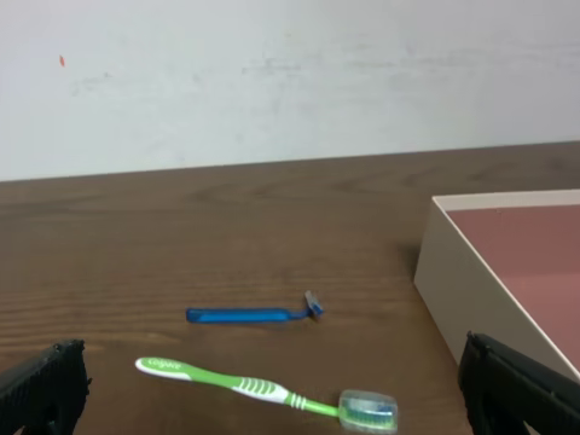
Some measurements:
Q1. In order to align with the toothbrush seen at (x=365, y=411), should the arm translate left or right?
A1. That's right.

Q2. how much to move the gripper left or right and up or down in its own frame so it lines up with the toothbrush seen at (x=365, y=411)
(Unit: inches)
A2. You'd move 2.5 inches to the right and 5.7 inches down.

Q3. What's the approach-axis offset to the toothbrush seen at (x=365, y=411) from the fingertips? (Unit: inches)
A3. It's 3.8 inches.

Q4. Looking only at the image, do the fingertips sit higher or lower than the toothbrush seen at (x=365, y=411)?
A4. In the image, the fingertips appear higher than the toothbrush seen at (x=365, y=411).

